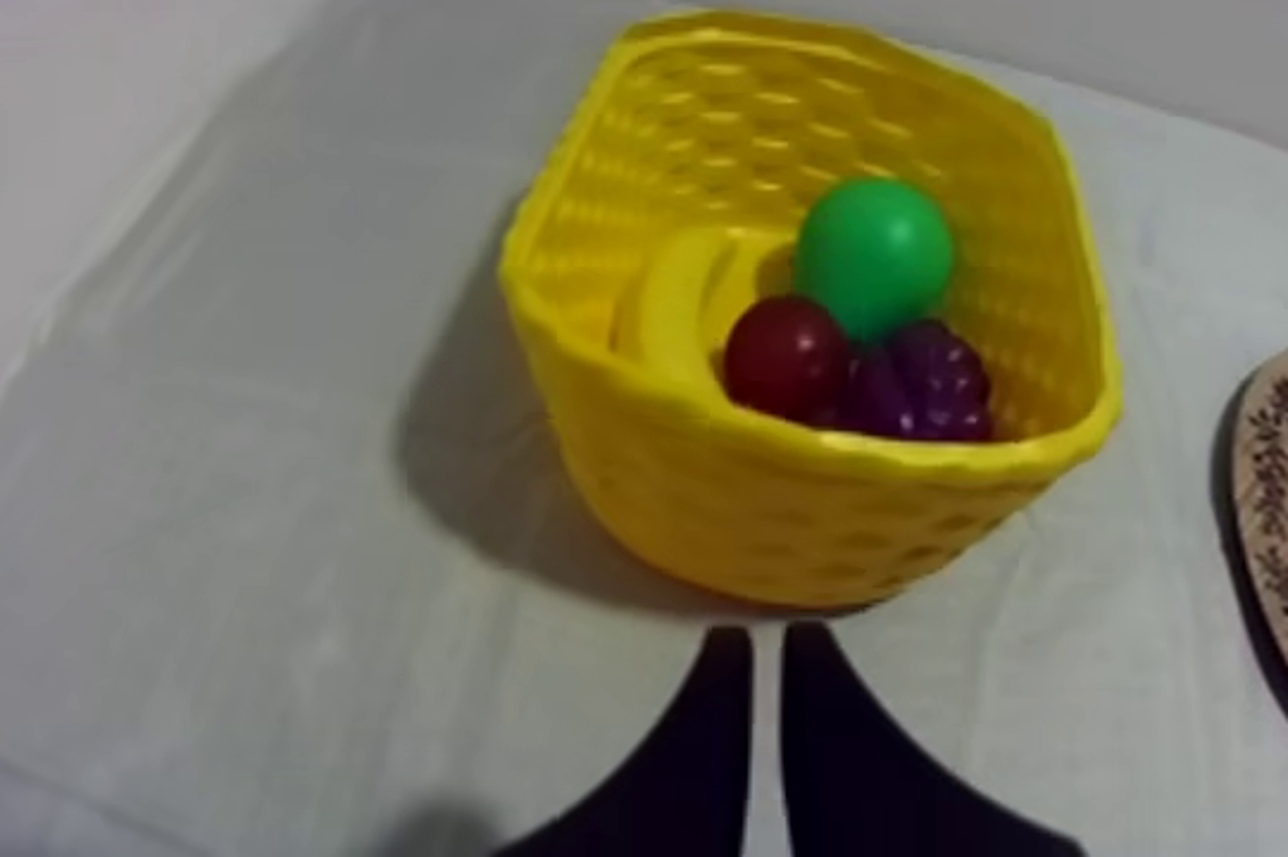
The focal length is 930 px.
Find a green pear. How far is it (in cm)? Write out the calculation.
Pixel: (874, 251)
Endpoints: (815, 202), (937, 309)
Apparent size = √((937 - 815)² + (309 - 202)²) = 162 px
True size ≈ 6.5 cm
Depth = focal length × true size / apparent size = 930 × 6.5 / 162 = 37.3 cm
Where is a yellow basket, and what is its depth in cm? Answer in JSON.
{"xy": [663, 474], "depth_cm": 24.6}
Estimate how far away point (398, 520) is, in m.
0.31
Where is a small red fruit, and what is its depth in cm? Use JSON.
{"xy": [786, 355], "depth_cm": 32.6}
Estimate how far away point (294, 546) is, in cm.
29.9
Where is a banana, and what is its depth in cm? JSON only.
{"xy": [674, 296], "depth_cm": 37.9}
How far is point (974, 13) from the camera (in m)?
0.58
